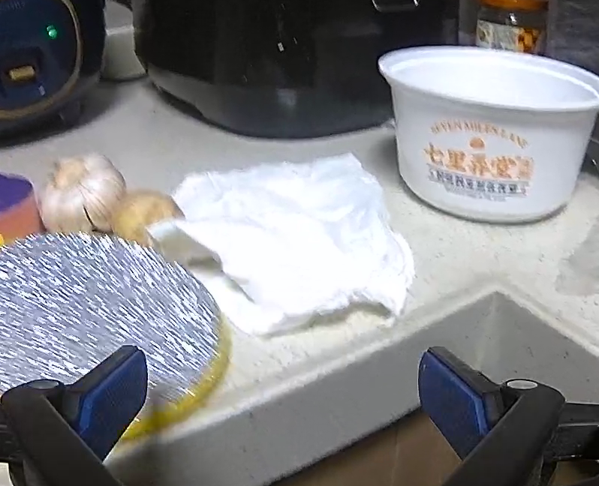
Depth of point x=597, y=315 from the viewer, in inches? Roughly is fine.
9 inches
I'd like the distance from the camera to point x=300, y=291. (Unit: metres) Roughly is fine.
0.24 metres
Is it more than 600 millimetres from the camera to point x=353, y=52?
nope
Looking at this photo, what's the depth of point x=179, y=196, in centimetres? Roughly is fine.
32 centimetres
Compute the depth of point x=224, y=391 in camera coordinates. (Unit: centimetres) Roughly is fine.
20 centimetres
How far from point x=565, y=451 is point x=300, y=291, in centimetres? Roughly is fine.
16 centimetres
